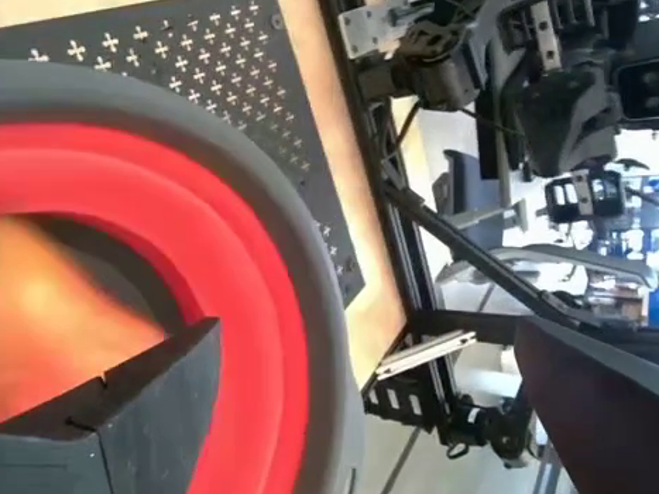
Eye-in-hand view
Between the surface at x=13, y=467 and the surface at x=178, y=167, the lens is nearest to the surface at x=13, y=467.
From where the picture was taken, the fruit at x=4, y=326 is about 5.5 inches away.
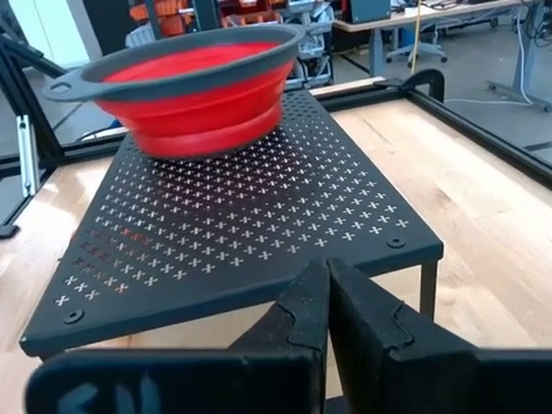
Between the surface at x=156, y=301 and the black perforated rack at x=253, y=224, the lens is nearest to the surface at x=156, y=301.
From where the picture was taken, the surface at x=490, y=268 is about 13.6 inches away.
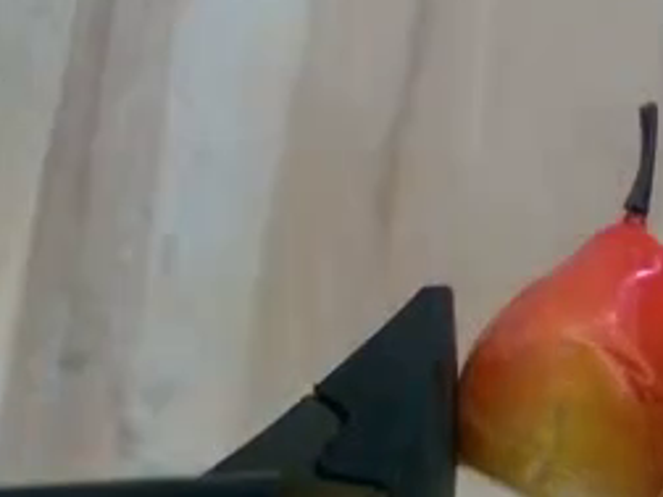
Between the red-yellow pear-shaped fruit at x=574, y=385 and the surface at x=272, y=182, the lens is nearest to the red-yellow pear-shaped fruit at x=574, y=385.
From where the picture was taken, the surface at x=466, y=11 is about 7.3 inches away.
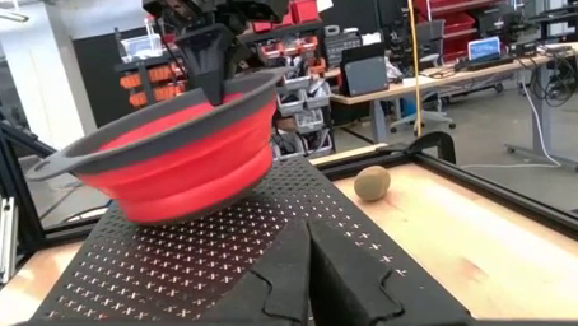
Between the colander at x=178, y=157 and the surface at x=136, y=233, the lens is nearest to the colander at x=178, y=157.
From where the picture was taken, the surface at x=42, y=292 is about 21.8 inches away.
